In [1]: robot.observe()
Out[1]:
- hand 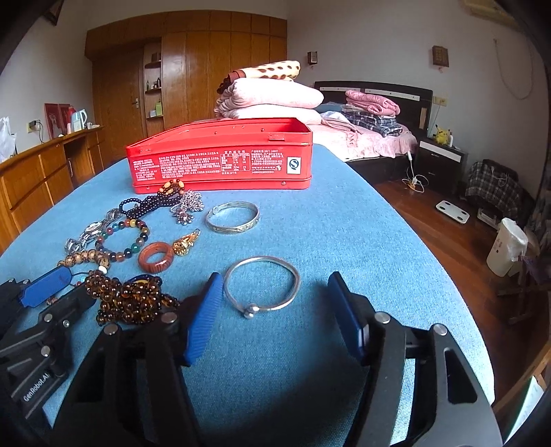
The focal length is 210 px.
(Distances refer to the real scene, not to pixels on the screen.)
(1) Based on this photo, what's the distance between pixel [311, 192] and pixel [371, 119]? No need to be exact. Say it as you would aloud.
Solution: one hundred sixty-six centimetres
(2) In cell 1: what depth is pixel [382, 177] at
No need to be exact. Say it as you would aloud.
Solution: one hundred sixty-four centimetres
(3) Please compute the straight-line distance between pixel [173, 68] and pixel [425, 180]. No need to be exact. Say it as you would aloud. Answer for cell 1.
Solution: three hundred sixty-nine centimetres
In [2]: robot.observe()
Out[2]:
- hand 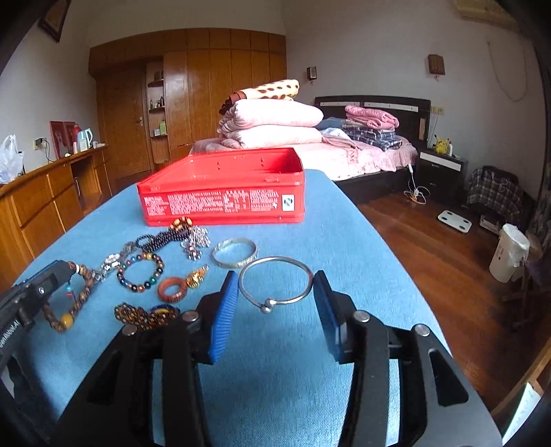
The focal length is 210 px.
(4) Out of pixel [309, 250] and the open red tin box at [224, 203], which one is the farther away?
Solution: the open red tin box at [224, 203]
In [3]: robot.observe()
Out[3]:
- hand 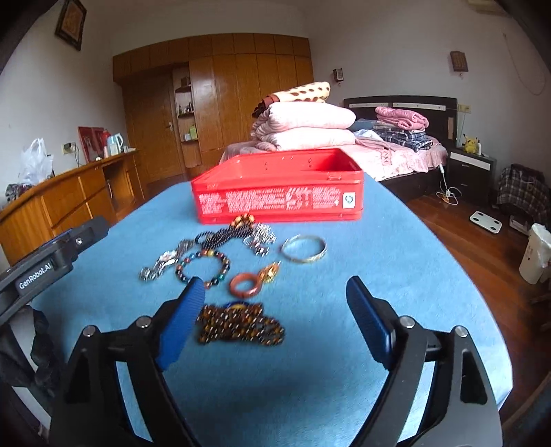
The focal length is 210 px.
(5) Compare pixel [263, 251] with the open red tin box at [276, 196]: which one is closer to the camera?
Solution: pixel [263, 251]
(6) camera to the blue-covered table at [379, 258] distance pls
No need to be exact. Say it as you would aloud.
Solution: twenty centimetres
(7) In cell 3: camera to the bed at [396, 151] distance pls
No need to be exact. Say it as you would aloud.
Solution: one hundred twenty-nine centimetres
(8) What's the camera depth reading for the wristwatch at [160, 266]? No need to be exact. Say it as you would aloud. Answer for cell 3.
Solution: twenty-one centimetres
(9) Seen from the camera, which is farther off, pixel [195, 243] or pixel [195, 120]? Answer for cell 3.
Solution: pixel [195, 120]
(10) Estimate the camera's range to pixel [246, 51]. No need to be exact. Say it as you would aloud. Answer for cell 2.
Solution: two hundred eighty centimetres
